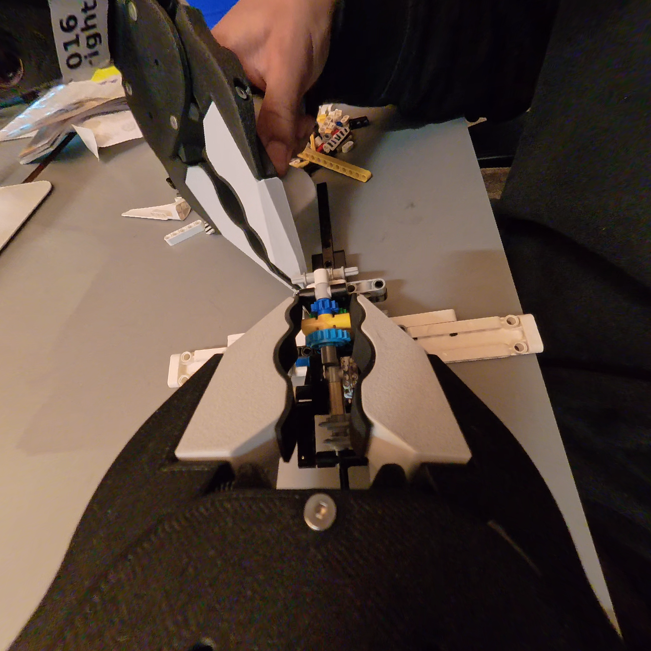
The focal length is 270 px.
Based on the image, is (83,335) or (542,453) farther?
(83,335)

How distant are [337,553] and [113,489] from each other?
0.048 metres

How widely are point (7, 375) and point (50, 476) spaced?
0.110 m

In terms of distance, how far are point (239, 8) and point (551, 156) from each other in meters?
0.204

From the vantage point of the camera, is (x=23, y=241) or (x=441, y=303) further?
(x=23, y=241)

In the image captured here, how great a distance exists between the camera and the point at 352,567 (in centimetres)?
4.4

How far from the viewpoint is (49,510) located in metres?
0.166

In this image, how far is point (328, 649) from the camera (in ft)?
0.120

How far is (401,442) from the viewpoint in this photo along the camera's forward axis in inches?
2.60

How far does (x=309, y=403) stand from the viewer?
13.3 cm

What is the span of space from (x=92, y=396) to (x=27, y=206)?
32.9 centimetres

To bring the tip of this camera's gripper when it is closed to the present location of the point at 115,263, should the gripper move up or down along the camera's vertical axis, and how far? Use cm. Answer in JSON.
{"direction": "up", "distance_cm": 4.6}

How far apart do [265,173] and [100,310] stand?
207mm

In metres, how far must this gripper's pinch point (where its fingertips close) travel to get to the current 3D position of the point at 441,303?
0.089

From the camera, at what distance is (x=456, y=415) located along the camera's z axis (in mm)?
73

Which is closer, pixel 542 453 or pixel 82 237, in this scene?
pixel 542 453

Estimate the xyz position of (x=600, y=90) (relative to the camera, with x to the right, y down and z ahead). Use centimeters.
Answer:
(14.0, -12.0, 14.0)

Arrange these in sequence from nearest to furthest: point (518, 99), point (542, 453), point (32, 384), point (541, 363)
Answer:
point (542, 453)
point (541, 363)
point (32, 384)
point (518, 99)

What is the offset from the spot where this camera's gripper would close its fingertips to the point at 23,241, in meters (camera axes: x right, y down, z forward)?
(-0.352, -0.084, 0.166)

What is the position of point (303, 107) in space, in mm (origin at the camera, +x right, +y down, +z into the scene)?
(-15, -151, 189)

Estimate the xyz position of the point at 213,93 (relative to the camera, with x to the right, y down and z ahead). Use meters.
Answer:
(-0.053, -0.109, 0.128)

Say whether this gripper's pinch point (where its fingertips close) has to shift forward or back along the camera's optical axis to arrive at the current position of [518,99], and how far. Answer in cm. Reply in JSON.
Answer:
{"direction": "forward", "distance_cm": 11.5}

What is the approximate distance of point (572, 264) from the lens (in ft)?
0.572

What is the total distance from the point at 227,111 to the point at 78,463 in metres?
0.228

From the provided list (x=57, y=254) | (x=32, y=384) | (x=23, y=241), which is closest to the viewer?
(x=32, y=384)

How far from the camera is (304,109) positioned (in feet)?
0.636

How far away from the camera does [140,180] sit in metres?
0.341
